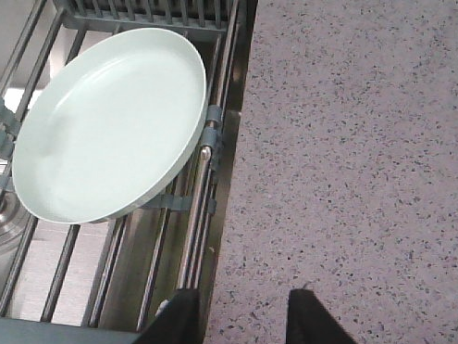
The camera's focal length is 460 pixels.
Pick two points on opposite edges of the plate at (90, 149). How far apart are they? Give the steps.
True size ≈ 17.8 cm
Endpoints: (29, 211), (194, 47)
Size in the image = sqrt((194 - 29)^2 + (211 - 47)^2) = 233 px
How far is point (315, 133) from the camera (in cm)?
33.5
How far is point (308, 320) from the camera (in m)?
0.098
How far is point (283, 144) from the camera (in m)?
0.332
